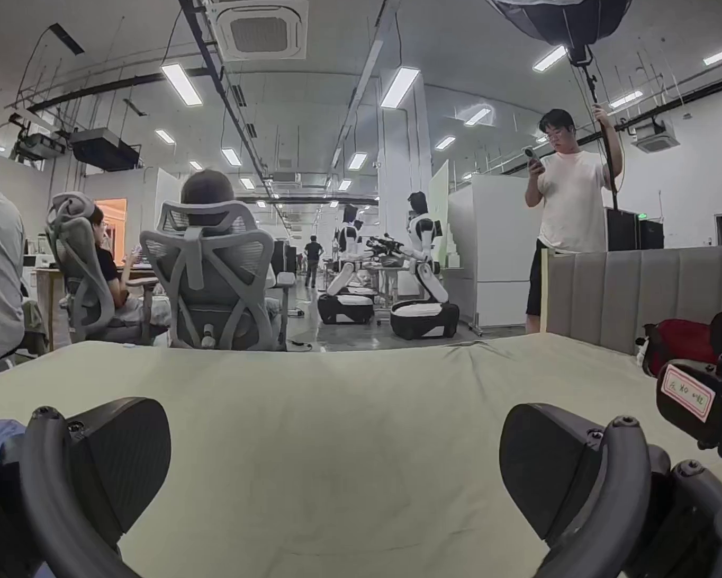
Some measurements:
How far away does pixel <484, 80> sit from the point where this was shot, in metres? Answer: 5.564 metres
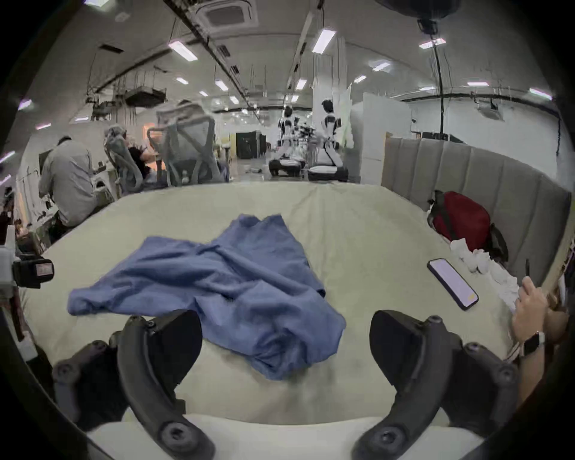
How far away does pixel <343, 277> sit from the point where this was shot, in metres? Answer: 0.309 metres
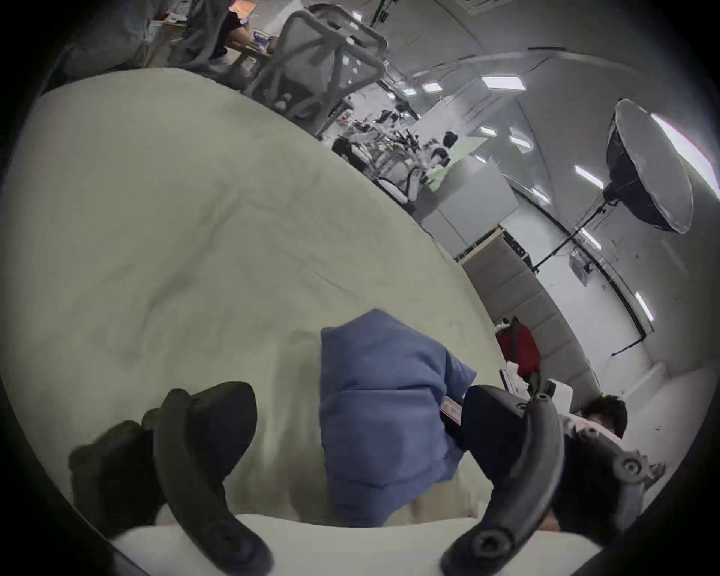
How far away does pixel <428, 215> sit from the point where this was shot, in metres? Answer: 3.075 metres
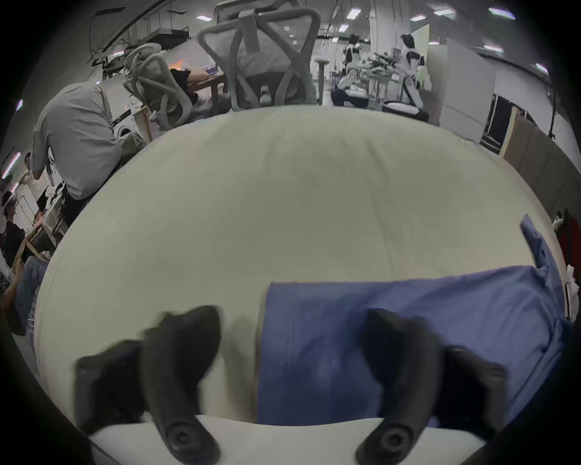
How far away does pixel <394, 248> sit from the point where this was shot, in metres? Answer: 0.140 metres
